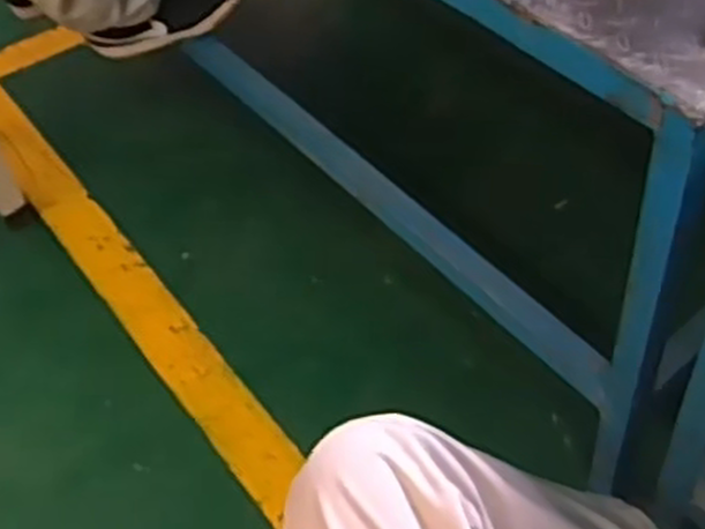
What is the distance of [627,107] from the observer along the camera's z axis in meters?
0.67

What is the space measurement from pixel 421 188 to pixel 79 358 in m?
0.71

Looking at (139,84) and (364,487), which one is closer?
(364,487)

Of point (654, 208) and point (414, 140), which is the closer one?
point (654, 208)

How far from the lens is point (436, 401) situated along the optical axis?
1.25 m

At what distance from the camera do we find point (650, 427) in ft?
3.17

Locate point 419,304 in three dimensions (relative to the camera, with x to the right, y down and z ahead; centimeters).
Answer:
(10.7, 6.1, 137.4)

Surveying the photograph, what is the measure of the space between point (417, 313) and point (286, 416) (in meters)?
0.24

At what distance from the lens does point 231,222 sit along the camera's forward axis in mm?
1578

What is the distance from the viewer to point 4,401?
1416 millimetres

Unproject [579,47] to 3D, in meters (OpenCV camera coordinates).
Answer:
(0.184, -0.176, 0.694)

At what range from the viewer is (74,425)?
53.64 inches

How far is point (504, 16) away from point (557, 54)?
66 millimetres

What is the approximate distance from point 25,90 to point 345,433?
1.49 meters

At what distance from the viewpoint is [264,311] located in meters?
1.46

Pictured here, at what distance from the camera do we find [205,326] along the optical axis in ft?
4.78

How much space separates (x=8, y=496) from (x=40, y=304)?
0.35m

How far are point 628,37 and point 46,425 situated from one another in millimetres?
1028

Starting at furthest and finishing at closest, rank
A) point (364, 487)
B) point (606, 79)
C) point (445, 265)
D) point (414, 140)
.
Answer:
point (414, 140), point (445, 265), point (606, 79), point (364, 487)

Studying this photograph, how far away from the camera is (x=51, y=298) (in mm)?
1538

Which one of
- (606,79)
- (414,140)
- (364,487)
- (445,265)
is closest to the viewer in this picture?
(364,487)

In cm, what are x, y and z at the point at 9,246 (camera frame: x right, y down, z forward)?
(-55.5, -3.3, 160.3)

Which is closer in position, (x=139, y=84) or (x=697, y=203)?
(x=697, y=203)
